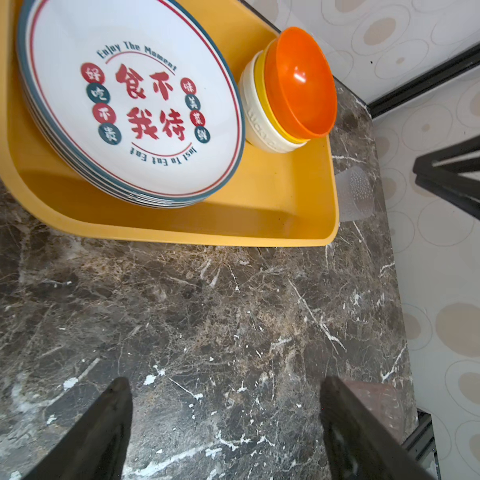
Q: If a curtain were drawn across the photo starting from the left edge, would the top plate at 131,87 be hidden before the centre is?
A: yes
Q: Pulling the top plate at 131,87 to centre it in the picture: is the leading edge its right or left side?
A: right
